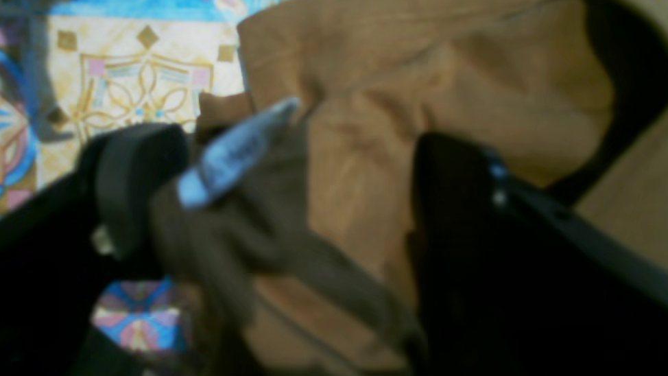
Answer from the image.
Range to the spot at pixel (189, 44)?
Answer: ~14.9 cm
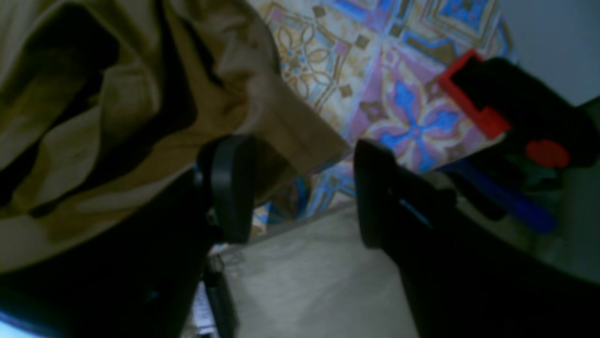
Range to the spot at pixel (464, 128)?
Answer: ~17.0 cm
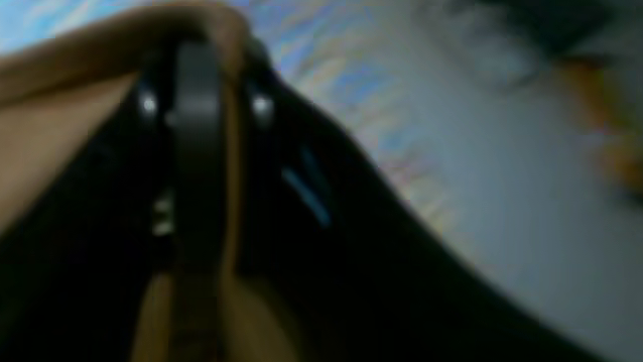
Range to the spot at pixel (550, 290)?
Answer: ~35.4 cm
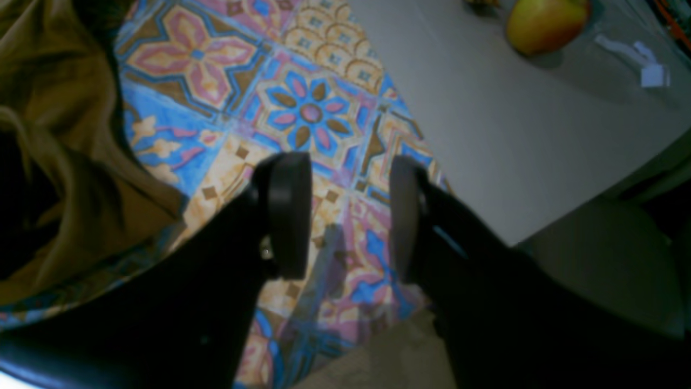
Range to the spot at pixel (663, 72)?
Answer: ~44.3 cm
